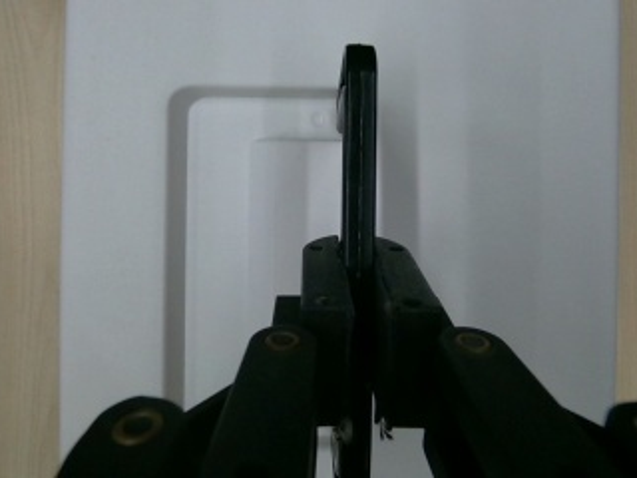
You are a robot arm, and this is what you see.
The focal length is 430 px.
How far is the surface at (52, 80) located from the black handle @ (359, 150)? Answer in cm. Around 26.5 centimeters.
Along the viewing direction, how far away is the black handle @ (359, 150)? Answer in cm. Around 9.0 centimeters.
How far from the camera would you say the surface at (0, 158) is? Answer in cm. Around 26.7 centimeters.
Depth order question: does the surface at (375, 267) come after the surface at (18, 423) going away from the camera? No.
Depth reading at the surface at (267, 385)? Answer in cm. Around 6.1 centimeters.
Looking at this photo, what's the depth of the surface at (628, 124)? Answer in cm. Around 28.8 centimeters.
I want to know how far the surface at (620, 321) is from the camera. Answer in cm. Around 28.9 centimeters.
